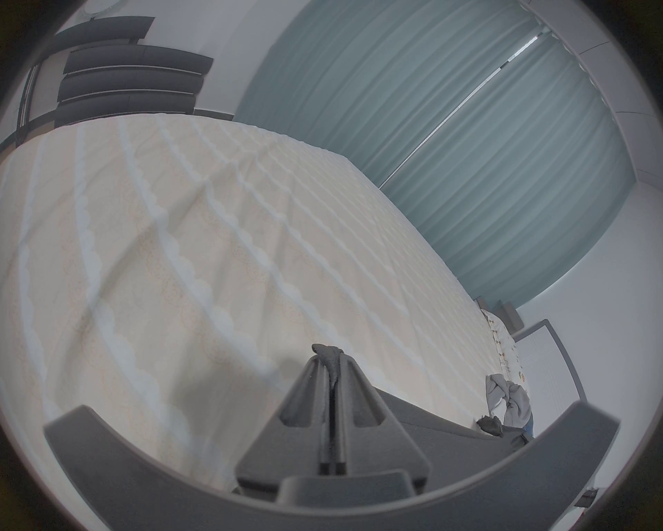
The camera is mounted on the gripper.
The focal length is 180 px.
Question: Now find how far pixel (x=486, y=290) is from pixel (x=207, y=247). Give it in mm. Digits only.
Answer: 1885

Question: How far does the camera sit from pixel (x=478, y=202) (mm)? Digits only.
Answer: 1022

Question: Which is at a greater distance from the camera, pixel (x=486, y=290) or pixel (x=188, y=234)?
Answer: pixel (x=486, y=290)

